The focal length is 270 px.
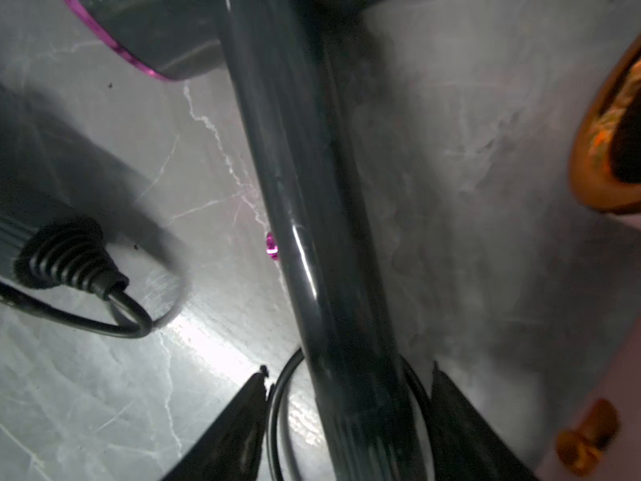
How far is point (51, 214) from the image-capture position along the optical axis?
0.119 m

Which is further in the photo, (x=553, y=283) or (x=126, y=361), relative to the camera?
(x=126, y=361)

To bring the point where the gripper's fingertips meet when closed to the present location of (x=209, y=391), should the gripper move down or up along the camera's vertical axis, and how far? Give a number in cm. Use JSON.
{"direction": "down", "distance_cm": 2.1}

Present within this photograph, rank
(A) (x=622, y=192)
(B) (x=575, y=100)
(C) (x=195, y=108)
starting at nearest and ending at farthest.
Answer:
(A) (x=622, y=192)
(B) (x=575, y=100)
(C) (x=195, y=108)

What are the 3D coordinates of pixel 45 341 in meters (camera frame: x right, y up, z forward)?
(-0.147, -0.050, 0.157)

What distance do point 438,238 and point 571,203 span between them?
2.07 inches

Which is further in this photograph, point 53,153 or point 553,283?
point 53,153

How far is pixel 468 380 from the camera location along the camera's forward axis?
11.3 centimetres

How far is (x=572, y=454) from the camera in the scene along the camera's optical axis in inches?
3.08

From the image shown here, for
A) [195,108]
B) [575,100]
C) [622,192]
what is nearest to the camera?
[622,192]

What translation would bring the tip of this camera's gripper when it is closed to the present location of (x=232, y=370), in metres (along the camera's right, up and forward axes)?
(-0.049, -0.010, 0.039)

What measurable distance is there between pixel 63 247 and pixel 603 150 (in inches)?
7.95

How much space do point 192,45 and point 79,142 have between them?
10.1 centimetres

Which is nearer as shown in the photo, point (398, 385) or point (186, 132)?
point (398, 385)

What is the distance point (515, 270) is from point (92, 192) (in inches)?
8.03

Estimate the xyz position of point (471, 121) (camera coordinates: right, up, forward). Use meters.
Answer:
(0.063, 0.046, 0.107)

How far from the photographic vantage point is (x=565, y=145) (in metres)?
0.100

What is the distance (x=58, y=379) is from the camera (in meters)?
0.157

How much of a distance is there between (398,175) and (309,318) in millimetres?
67

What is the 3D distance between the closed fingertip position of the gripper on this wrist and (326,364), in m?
0.015

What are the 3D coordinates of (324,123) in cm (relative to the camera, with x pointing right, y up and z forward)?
(0.1, 3.2, 7.9)

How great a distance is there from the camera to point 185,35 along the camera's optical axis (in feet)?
0.281

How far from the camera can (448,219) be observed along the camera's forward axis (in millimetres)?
111

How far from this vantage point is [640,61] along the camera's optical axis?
7.7cm

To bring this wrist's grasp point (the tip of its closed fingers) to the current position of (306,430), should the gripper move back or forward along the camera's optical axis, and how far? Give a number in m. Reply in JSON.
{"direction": "forward", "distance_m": 0.033}

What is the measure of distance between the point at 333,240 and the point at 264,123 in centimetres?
3.8

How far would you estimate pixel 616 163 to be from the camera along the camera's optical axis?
75 mm
